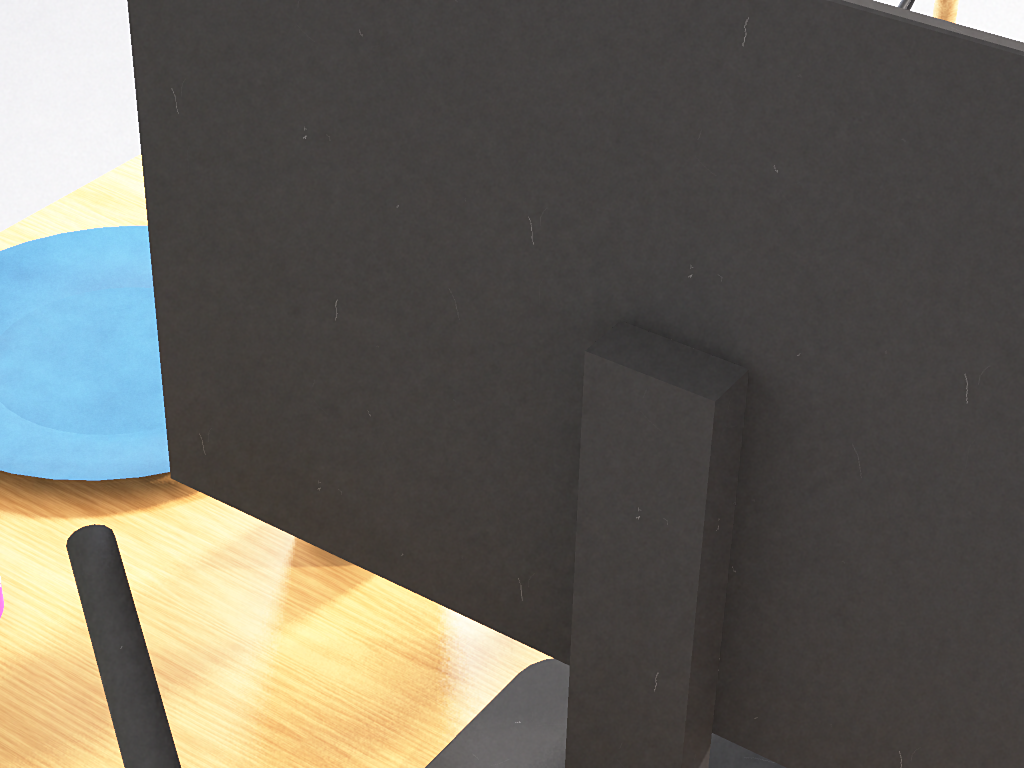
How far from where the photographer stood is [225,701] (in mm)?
1024

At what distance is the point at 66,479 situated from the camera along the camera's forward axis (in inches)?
44.87

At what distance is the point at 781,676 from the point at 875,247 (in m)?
0.204

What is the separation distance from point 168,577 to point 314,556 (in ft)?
0.251

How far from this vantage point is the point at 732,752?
0.989 meters

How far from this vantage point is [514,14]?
2.482ft

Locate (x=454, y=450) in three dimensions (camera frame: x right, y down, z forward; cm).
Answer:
(-2.4, 2.8, 88.6)

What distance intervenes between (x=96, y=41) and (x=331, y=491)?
7.947 ft

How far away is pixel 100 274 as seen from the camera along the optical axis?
1.323m

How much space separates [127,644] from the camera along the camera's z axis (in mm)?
890

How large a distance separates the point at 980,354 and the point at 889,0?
2806mm

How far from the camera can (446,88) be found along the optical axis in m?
0.792

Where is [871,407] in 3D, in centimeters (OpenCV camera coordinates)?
(12.7, 0.8, 74.9)

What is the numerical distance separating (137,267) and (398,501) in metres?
0.464

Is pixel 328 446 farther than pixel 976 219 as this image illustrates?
Yes

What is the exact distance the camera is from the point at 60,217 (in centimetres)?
139.4

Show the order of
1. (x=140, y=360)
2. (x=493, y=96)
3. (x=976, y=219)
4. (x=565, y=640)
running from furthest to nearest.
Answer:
1. (x=140, y=360)
2. (x=565, y=640)
3. (x=493, y=96)
4. (x=976, y=219)

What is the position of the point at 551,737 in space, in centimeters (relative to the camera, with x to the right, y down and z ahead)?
(1.9, 16.6, 99.4)

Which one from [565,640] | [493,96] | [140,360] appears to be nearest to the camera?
[493,96]

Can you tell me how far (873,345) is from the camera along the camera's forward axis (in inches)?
28.95

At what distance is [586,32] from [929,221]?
0.139 m

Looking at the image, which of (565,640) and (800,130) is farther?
(565,640)
